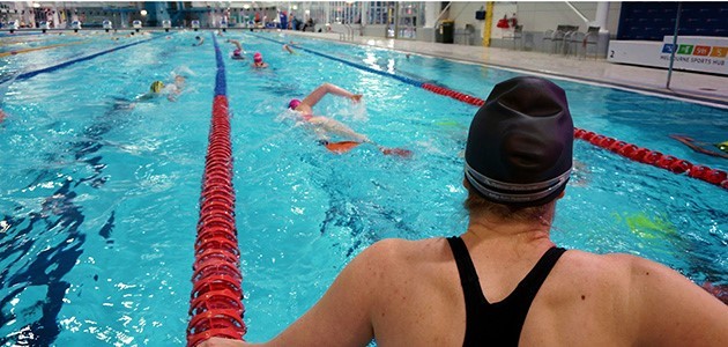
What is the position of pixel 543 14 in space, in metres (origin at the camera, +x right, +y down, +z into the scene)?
(6.20, -5.48, 17.05)

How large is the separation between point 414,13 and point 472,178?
27084 millimetres

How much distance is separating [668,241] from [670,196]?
966 mm

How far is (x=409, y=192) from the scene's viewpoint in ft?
12.8

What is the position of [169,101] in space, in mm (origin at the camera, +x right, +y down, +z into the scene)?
(-2897, -1075, 7355)

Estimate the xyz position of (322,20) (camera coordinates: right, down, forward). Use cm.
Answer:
(-330, -1232, 3978)

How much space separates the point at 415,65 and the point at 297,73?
3.30 metres

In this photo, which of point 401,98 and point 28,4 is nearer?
point 401,98

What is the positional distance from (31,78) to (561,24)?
14.8m

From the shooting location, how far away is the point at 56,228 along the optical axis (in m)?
3.10

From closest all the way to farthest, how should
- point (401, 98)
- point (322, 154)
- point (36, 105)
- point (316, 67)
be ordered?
point (322, 154) < point (36, 105) < point (401, 98) < point (316, 67)

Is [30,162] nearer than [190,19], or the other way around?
[30,162]

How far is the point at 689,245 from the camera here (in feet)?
9.91

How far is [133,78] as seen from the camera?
1012 centimetres

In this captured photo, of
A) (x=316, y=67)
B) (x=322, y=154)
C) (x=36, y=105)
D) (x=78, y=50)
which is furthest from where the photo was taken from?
(x=78, y=50)

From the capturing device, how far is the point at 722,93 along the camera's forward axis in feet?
25.7

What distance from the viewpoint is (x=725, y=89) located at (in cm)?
822

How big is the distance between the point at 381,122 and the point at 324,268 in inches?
157

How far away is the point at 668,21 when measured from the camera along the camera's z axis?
12.6 meters

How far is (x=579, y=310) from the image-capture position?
35.4 inches

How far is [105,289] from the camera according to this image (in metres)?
2.52

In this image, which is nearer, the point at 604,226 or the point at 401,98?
the point at 604,226

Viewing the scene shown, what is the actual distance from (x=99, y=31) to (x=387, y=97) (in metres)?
25.9
